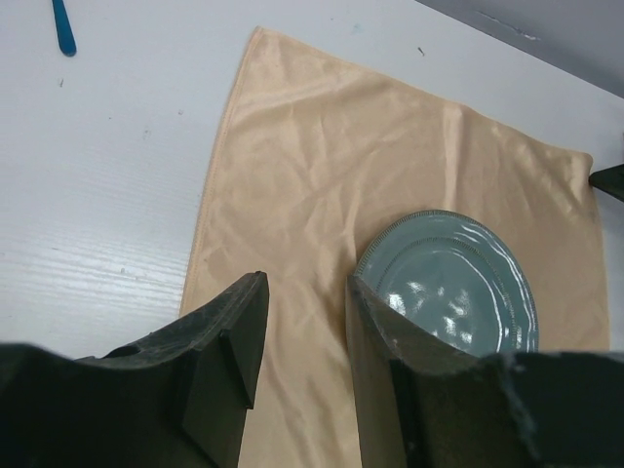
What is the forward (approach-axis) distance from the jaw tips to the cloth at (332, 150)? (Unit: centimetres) 22.1 cm
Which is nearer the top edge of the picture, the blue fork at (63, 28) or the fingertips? The blue fork at (63, 28)
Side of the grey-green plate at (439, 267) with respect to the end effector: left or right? Right
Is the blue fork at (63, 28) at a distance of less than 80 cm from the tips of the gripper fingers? Yep
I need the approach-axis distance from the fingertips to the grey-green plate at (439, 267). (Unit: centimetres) 13.6 cm
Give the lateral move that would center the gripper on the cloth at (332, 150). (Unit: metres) 0.018 m right
